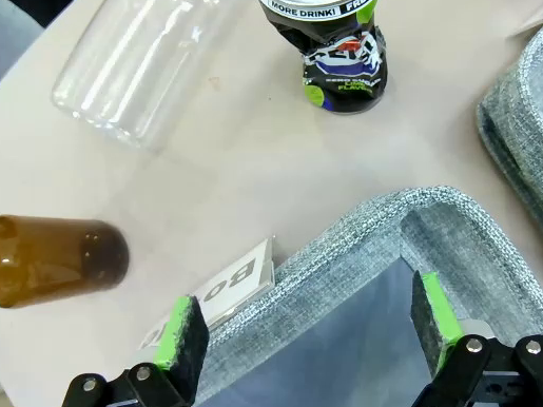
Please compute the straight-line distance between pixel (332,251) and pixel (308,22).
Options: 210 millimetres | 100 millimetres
100 millimetres

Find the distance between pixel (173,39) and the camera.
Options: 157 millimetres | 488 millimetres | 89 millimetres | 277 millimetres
277 millimetres

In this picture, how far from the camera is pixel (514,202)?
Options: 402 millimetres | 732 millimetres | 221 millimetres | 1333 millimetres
221 millimetres

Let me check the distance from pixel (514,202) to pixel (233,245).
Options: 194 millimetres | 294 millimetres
194 millimetres

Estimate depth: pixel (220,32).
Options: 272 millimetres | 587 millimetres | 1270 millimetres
272 millimetres

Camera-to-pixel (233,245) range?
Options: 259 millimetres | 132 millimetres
259 millimetres

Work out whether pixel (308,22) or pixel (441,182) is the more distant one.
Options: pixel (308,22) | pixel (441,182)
pixel (441,182)

